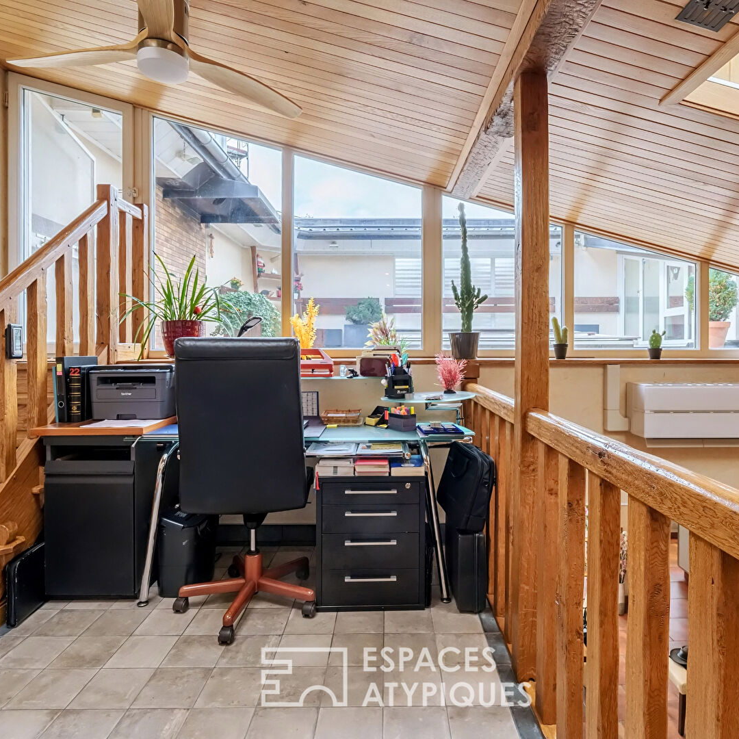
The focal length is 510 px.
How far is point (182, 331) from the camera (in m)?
3.02
